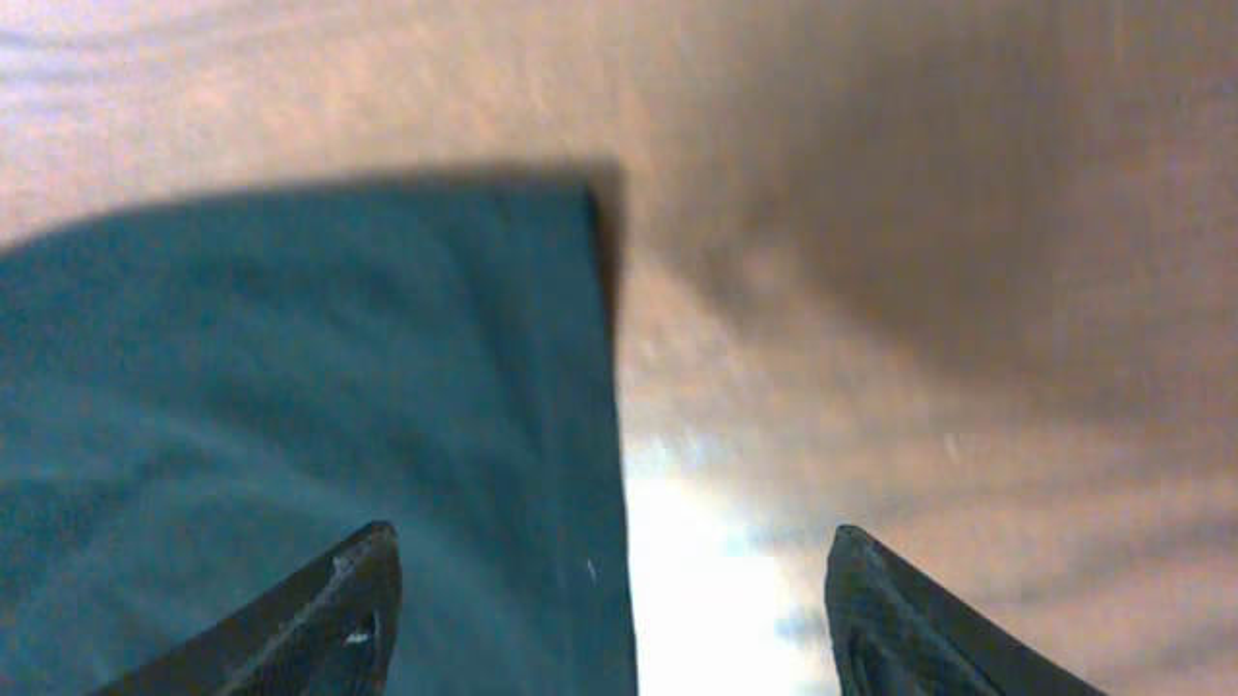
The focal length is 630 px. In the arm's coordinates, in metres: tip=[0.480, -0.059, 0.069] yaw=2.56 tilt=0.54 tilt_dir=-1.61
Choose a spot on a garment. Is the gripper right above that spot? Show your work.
Garment: at (306, 360)
Where the gripper would land: (700, 482)
Error right in the picture: about -0.132 m
Error up in the picture: about 0.032 m
Picture right, in the arm's axes = (cos(yaw), sin(yaw)) = (cos(2.56), sin(2.56)) = (-0.836, 0.549)
Picture up, in the arm's axes = (-sin(yaw), cos(yaw)) = (-0.549, -0.836)
Move = error right * picture right + error up * picture up = -0.132 * (-0.836, 0.549) + 0.032 * (-0.549, -0.836) = (0.093, -0.099) m
Target = tip + move = (0.480, -0.059) + (0.093, -0.099) = (0.573, -0.158) m
Length of the move = sqrt(0.093^2 + (-0.099)^2) = 0.136 m
Lined up (within 0.02 m)? 0.136 >= 0.02, so no
